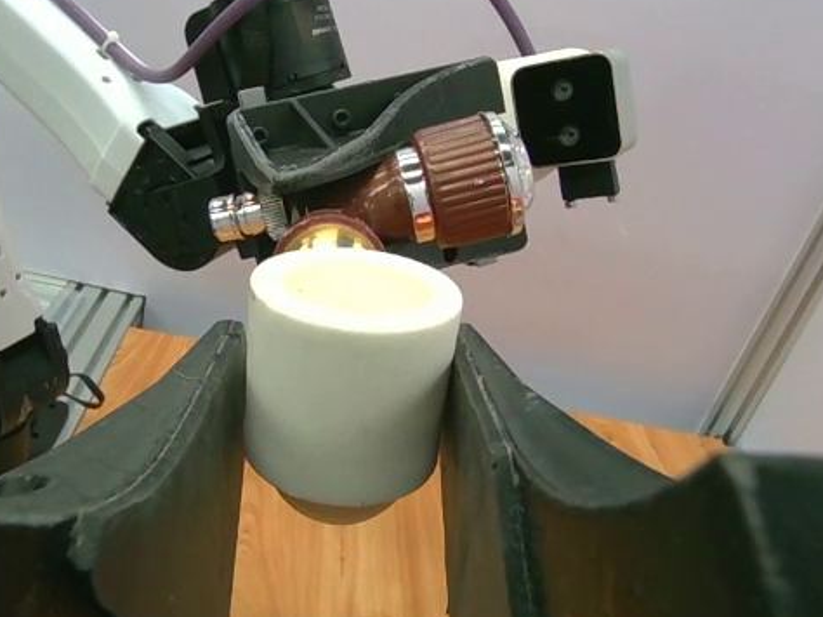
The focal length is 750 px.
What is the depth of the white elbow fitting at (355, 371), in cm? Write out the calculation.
Actual size ≈ 3.0 cm
Opposite edges: (248, 358), (446, 383)
Size in pixels = √((446 - 248)² + (383 - 358)²) = 200 px
Depth = focal length · actual size / size in pixels = 750 · 3.0 / 200 = 11.2 cm
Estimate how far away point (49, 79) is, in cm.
39.4
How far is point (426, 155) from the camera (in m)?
0.21
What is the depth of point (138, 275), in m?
0.87
